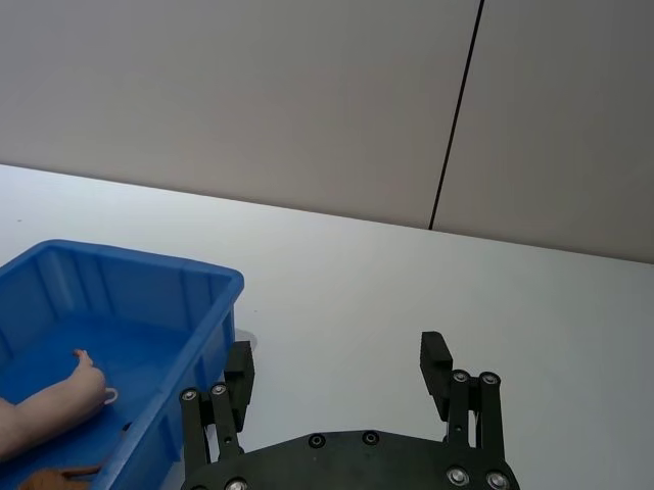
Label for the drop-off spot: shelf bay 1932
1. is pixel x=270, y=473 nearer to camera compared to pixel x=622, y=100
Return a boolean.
True
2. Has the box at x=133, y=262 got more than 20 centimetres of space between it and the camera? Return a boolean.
True
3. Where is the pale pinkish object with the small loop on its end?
Inside the blue container
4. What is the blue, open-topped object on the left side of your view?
It is a blue plastic bin.
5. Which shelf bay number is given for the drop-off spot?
Shelf bay 1932
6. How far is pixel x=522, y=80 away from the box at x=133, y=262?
The 3D distance between pixel x=522, y=80 and the box at x=133, y=262 comes to 43.2 centimetres.
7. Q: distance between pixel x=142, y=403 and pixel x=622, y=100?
From pixel x=142, y=403 to pixel x=622, y=100 it is 53.8 centimetres.
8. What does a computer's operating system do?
It manages the computer's hardware and lets other programs run on it.
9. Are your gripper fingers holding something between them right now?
No, there is nothing between my gripper fingers.
